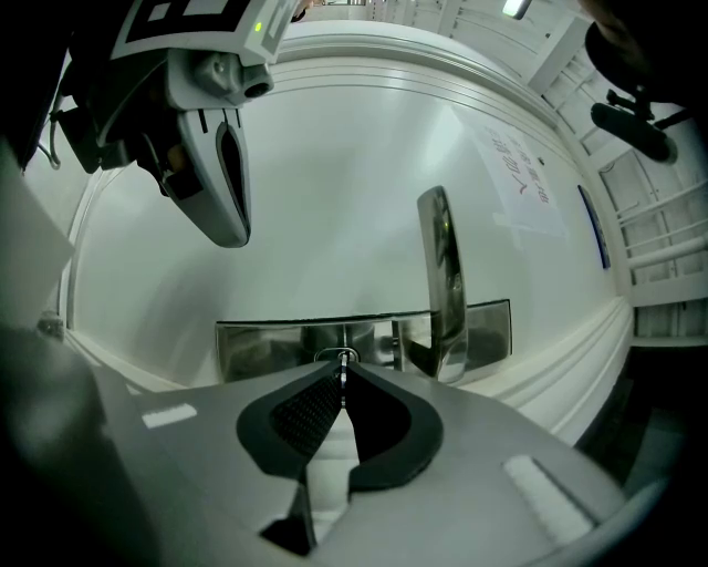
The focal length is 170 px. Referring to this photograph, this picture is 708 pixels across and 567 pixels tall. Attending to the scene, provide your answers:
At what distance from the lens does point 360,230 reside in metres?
0.168

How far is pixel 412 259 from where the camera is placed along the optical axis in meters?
0.165

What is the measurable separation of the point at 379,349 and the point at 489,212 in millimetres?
226

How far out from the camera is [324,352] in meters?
0.136

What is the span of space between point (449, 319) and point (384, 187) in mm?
159

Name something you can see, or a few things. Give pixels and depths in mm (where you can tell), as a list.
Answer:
- thin key (344,378): 95 mm
- lock plate (267,342): 137 mm
- handle (443,282): 97 mm
- paper notice (520,178)

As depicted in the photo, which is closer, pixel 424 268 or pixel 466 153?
pixel 424 268

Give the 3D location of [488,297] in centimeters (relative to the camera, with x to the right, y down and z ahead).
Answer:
(15.6, 2.1, 16.1)

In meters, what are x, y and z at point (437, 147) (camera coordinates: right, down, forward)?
(0.126, -0.196, 0.195)

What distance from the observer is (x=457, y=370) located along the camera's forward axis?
0.088m

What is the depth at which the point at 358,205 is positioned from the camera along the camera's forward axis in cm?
17.3

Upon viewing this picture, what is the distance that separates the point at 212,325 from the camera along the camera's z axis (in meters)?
0.144

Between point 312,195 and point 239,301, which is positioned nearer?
point 239,301

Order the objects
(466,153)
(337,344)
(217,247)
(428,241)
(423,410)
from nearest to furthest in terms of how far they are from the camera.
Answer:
1. (423,410)
2. (428,241)
3. (337,344)
4. (217,247)
5. (466,153)

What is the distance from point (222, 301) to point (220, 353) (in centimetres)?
5.4

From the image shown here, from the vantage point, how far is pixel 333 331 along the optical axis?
0.140 meters

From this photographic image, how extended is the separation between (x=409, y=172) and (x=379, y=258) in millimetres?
125

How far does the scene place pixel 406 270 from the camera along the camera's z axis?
0.163 m
